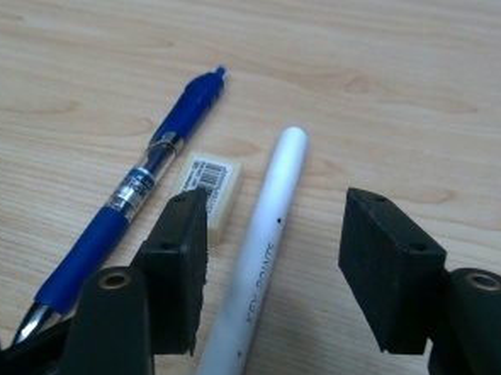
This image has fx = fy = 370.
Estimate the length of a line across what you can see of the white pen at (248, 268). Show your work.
Real size ~ 1.2 cm
Edges: (235, 264), (269, 276)
Size in pixels = sqrt((269 - 235)**2 + (276 - 264)**2) = 36 px
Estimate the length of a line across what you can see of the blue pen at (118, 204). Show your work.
Real size ~ 1.1 cm
Edges: (108, 197), (133, 215)
Size in pixels = sqrt((133 - 108)**2 + (215 - 197)**2) = 31 px
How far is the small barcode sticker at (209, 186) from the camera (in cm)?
14.2
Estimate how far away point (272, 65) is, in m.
0.198
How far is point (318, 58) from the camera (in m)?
0.202
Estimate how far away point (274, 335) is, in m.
0.120
